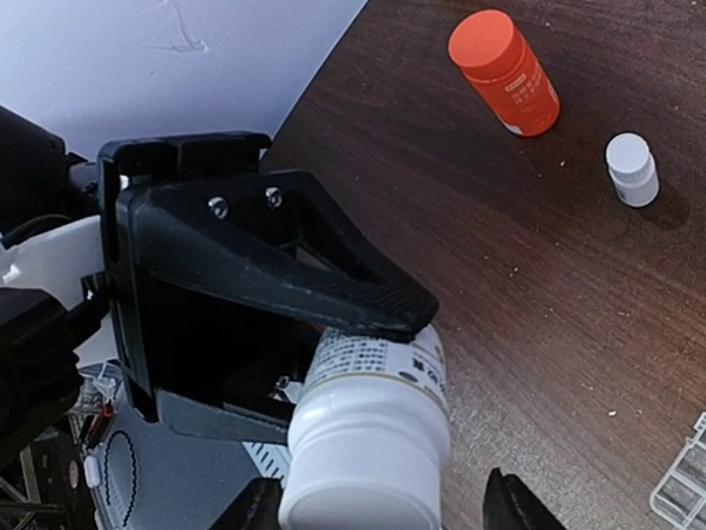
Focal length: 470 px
What is the direct line distance between point (x=58, y=253) and point (x=698, y=411)? (Unit: millimeters)
347 mm.
Point (x=254, y=413) or point (x=698, y=411): which one is farther away from the camera?
Point (x=698, y=411).
Point (x=121, y=360) from point (x=254, y=413), distance? (Unit: millimeters)
62 mm.
Tell me how far into the scene point (x=121, y=360) sits, measured from the camera. (Unit: millimeters)
150 mm.
Which is nearest the camera out of point (x=114, y=293) and point (x=636, y=413)?
Point (x=114, y=293).
